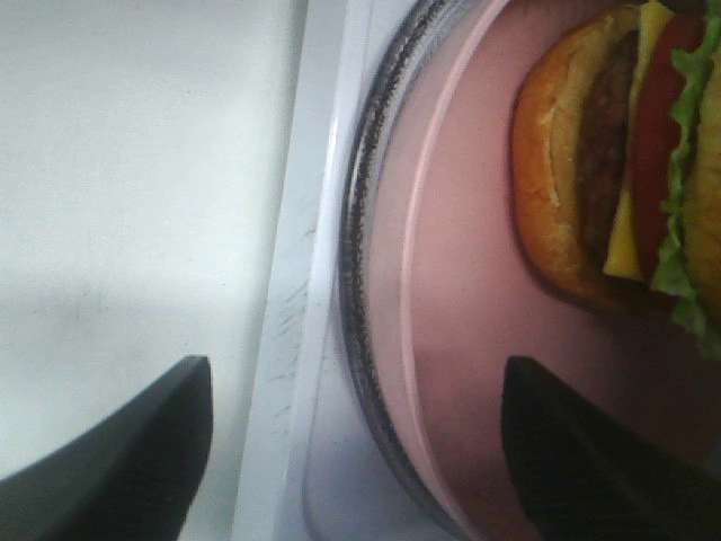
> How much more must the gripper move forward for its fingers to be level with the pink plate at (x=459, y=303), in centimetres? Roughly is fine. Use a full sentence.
The forward distance from the fingertips along the approach axis to the pink plate at (x=459, y=303) is 7cm.
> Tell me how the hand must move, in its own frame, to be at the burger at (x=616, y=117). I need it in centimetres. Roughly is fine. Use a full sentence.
Reaching the burger at (x=616, y=117) means the fingers travel 7cm to the right, 5cm up and 6cm forward.
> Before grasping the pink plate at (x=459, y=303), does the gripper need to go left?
no
